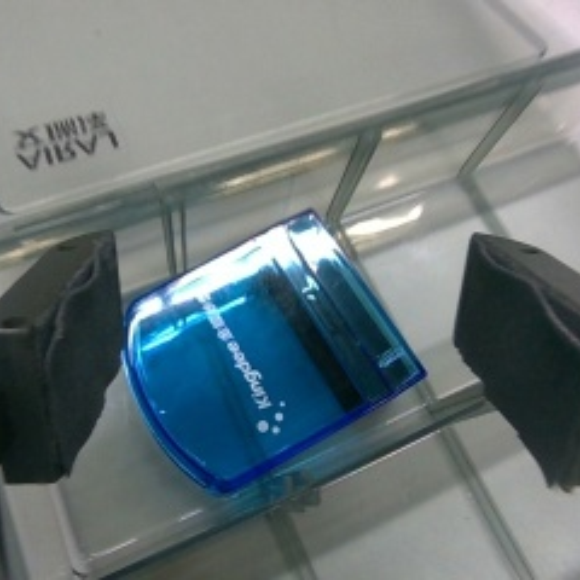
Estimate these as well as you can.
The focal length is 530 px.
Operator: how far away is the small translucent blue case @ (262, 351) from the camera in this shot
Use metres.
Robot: 0.116
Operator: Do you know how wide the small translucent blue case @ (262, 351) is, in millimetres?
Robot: 58
